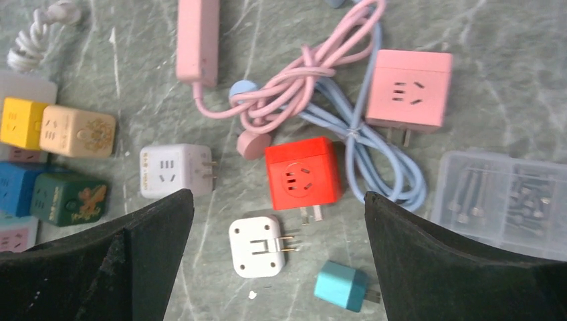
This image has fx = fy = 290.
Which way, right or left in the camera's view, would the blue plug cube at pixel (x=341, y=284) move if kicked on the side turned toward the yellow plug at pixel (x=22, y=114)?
right
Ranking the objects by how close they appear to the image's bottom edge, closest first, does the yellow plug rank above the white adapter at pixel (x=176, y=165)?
no
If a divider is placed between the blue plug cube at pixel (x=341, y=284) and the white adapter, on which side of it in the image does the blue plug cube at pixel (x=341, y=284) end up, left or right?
right
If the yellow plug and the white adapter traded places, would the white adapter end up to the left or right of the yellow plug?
left
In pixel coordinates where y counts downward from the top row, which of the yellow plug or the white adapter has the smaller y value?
the yellow plug
